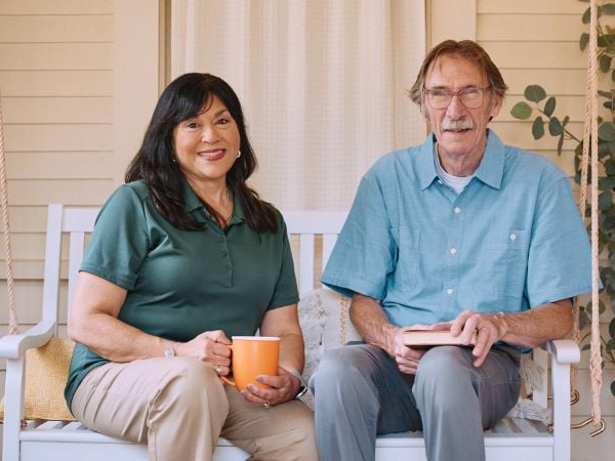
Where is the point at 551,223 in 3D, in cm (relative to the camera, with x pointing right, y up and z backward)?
(58, 2, -223)

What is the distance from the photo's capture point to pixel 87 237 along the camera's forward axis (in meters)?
3.13

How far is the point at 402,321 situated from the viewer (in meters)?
2.31

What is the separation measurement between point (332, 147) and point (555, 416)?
48.3 inches

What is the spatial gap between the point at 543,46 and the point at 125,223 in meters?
1.69

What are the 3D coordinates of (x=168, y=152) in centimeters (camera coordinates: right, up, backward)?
(-33, 19, -223)

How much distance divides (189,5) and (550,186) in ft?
4.21

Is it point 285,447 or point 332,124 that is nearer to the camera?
point 285,447

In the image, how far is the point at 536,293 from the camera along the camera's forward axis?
2214mm

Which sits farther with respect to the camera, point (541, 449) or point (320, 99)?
point (320, 99)

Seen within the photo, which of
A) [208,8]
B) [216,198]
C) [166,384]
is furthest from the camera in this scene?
[208,8]

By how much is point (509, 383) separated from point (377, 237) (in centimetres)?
49

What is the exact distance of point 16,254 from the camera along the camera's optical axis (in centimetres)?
312

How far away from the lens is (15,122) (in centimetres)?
312

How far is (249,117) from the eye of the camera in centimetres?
291

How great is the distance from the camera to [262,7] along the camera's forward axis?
294cm

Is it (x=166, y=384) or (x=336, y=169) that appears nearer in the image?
(x=166, y=384)

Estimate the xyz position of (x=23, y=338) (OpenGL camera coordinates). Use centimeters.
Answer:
(-63, -24, -210)

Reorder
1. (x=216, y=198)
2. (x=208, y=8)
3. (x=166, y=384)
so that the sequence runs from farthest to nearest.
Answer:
(x=208, y=8) → (x=216, y=198) → (x=166, y=384)

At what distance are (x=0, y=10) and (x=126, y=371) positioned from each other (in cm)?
168

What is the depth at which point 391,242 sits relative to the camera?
2.36 m

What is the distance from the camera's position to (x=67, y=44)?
3.12 metres

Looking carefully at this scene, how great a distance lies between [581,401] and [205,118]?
1.71m
